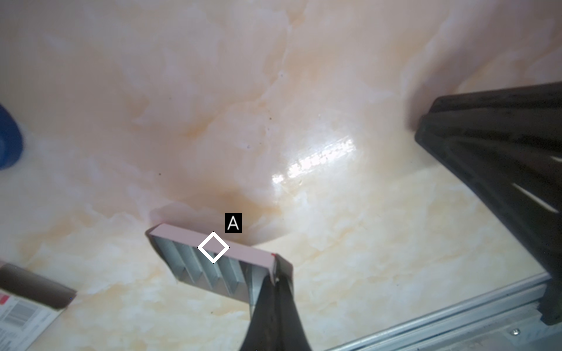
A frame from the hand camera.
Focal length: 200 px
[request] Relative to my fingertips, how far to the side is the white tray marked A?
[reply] 1.1 inches left
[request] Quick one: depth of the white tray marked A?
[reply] About 3.6 inches
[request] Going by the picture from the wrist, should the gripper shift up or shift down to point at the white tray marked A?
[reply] Up
